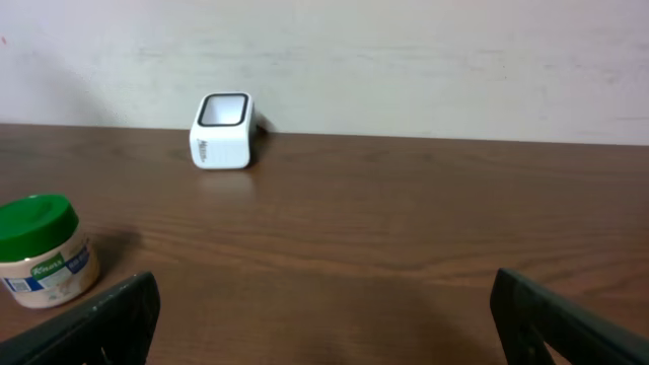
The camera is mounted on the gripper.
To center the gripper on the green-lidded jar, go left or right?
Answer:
Left, that's it.
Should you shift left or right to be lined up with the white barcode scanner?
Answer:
For the white barcode scanner, it's left.
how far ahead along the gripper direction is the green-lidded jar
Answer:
Roughly 14.5 cm.
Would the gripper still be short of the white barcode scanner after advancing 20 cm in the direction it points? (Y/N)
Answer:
Y.
